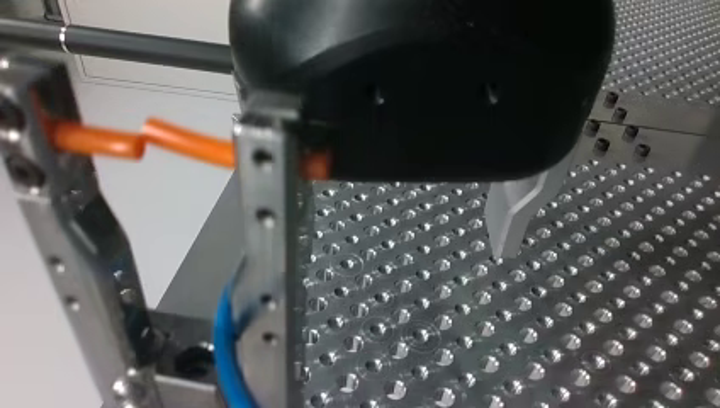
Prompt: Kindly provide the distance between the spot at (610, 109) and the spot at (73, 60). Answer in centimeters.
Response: My estimate is 186.3 cm.

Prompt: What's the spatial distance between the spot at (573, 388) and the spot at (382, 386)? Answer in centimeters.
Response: My estimate is 8.3 cm.

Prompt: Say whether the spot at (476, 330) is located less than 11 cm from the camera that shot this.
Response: no

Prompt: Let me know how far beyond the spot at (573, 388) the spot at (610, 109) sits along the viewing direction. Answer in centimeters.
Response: Just about 22.2 cm.

